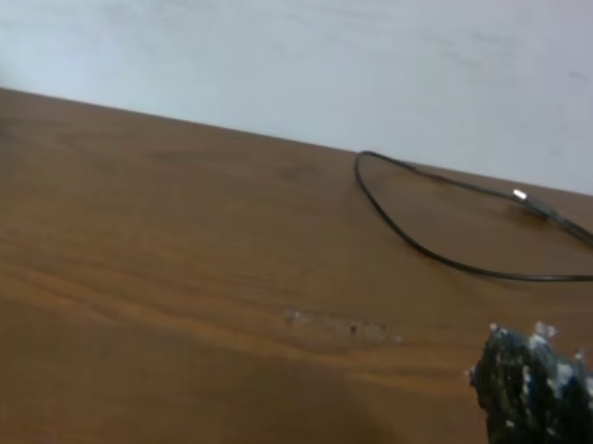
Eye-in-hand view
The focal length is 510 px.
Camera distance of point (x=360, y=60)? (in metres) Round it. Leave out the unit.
0.57
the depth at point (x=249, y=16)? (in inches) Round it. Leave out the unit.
22
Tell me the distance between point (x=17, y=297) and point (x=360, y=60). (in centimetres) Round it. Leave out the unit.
43
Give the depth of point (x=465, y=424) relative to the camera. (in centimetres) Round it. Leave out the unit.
32
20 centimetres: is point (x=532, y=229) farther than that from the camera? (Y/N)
Y.
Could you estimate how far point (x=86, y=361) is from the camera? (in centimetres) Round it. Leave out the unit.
29
